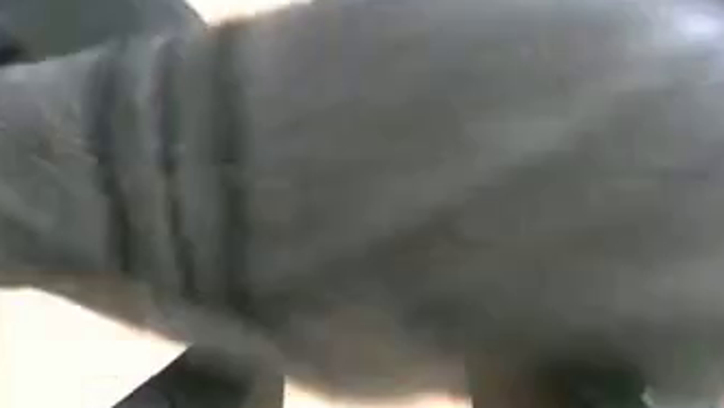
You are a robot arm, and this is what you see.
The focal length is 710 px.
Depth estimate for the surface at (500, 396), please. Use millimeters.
The camera is 93mm from the surface at (500, 396).
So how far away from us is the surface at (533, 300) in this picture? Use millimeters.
Roughly 90mm.
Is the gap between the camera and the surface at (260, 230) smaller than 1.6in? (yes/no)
No.
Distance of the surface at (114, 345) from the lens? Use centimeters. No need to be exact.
The surface at (114, 345) sits about 34cm away.
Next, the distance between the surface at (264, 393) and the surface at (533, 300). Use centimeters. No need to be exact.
3cm or so.
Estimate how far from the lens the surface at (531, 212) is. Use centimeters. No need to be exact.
I'd estimate 9cm.
